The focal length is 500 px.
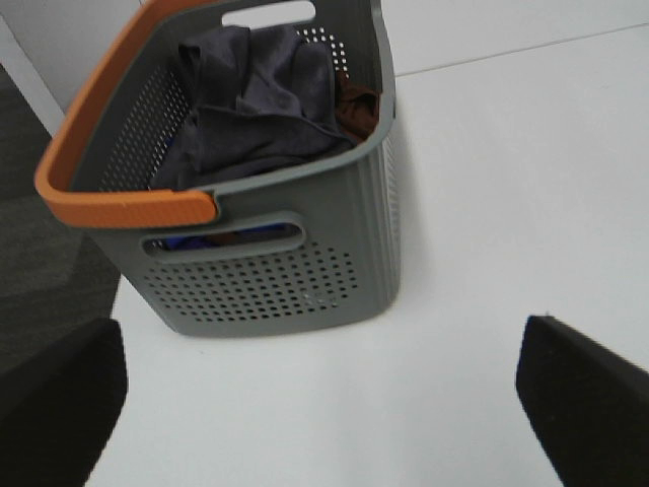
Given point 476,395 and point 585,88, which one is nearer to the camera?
point 476,395

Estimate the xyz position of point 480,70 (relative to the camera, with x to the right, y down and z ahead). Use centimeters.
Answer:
(21.9, -21.0, 70.1)

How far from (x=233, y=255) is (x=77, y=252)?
4.909 feet

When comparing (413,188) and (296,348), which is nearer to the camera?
(296,348)

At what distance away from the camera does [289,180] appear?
1.017 feet

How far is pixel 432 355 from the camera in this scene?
1.371ft

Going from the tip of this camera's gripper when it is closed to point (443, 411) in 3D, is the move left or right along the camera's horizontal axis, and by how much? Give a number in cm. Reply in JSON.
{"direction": "right", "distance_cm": 9.3}

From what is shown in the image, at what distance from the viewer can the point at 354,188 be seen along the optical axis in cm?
33.1

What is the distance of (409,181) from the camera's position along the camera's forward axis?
0.572 metres

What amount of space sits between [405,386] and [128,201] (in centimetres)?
25.4

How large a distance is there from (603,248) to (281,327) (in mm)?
301

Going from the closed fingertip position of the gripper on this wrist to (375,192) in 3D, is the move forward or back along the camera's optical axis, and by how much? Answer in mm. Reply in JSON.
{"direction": "forward", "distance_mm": 228}

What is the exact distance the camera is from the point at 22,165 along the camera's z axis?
6.865 feet

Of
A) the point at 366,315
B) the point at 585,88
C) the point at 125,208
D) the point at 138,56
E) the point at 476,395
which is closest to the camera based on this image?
the point at 125,208

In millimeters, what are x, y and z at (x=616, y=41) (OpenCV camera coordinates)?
(399, -245, 687)

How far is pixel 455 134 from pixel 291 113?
21.2 centimetres

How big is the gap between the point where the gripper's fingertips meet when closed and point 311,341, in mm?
339

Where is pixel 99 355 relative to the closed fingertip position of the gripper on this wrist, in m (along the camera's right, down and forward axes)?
(-0.047, -0.003, -0.014)

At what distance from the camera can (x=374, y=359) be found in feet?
1.399

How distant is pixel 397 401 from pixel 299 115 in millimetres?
296

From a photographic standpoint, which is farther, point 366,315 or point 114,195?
point 366,315

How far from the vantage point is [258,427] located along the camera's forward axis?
407 mm

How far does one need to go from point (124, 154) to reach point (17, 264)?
1474 millimetres

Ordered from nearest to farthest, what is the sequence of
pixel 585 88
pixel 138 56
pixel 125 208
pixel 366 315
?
pixel 125 208
pixel 366 315
pixel 138 56
pixel 585 88

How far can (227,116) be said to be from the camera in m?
0.480

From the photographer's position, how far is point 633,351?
1.272 ft

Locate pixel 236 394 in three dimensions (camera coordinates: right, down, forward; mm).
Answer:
(-73, 148, 430)
